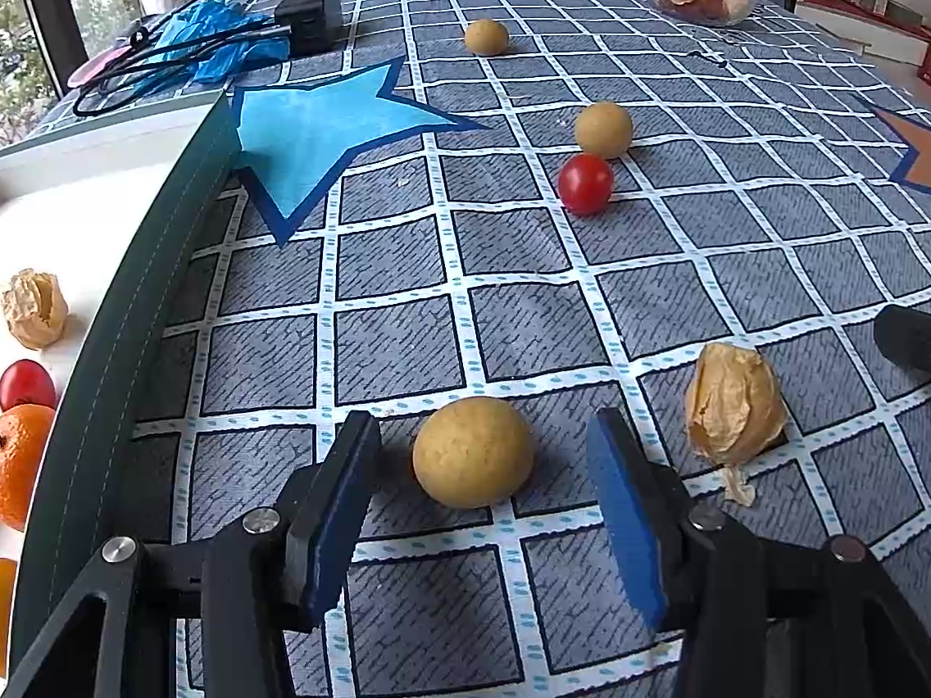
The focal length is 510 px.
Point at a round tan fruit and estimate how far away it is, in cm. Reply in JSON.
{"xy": [472, 452], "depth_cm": 10.2}
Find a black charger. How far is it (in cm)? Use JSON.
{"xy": [311, 16], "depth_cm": 29.2}
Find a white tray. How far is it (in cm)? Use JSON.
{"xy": [110, 328], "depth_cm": 11.6}
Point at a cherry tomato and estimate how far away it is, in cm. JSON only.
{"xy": [585, 182], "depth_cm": 17.6}
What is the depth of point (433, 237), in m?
0.18
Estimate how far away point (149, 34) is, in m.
0.39
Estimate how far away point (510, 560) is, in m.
0.10
